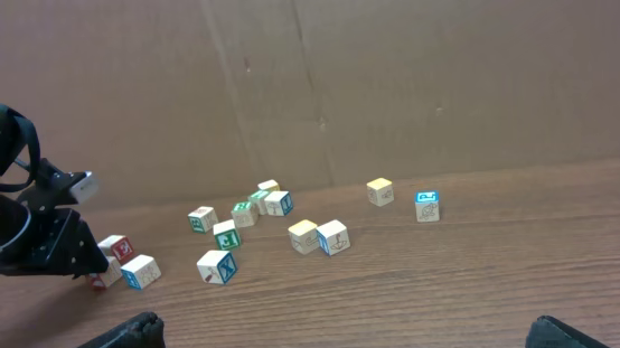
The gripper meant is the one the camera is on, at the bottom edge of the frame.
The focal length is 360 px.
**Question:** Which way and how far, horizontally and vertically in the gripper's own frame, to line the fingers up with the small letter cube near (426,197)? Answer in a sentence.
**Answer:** The in-plane displacement from the gripper axis to the small letter cube near (426,197) amounts to 9.3 centimetres to the right and 12.6 centimetres down.

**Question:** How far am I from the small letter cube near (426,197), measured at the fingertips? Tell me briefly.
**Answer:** About 40.1 centimetres from the small letter cube near (426,197).

